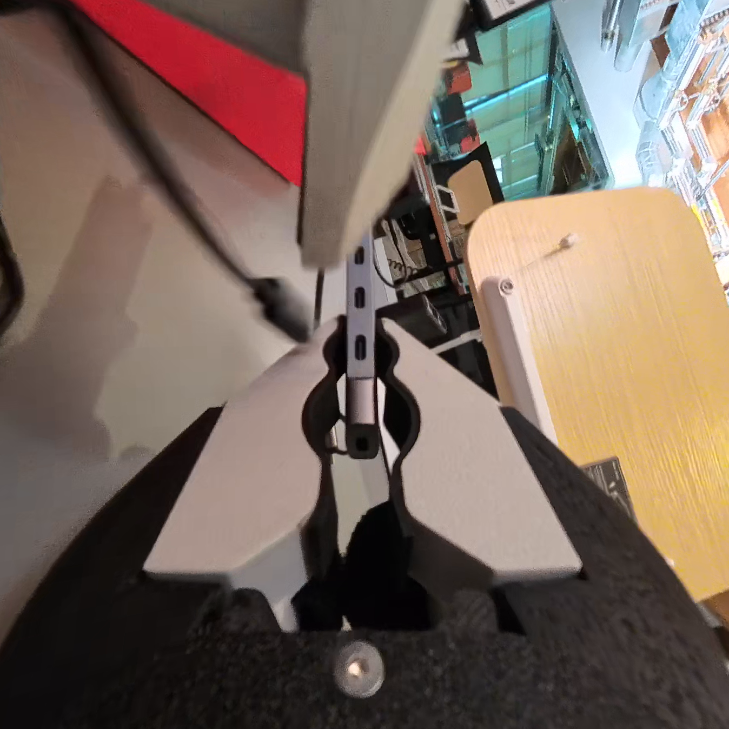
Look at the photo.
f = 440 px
Quick one: pixel column 113, row 162 nearer the lens than pixel column 590, row 611?
(A) Yes
(B) No
B
What is the depth value of pixel column 85, row 410?
(A) 3.3 cm
(B) 6.6 cm
(C) 13.0 cm
C
Range to pixel column 457, row 213?
(A) 559.3 cm
(B) 273.4 cm
B
Tell me the distance between pixel column 85, row 410 and pixel column 590, row 611.
(A) 51.9 cm
(B) 6.9 cm
(C) 26.5 cm
(D) 13.5 cm
D
Is pixel column 299, row 327 nearer to the camera than pixel column 610, row 306, or the other way round?
(A) pixel column 610, row 306
(B) pixel column 299, row 327
B
Give an estimate of the distance between pixel column 727, row 413 and pixel column 610, row 306.
(A) 6.5 cm
(B) 13.6 cm
(C) 28.3 cm
(D) 59.0 cm
B
Kindly provide the distance between pixel column 299, row 327 and pixel column 457, row 213.
(A) 158.9 cm
(B) 269.9 cm
B
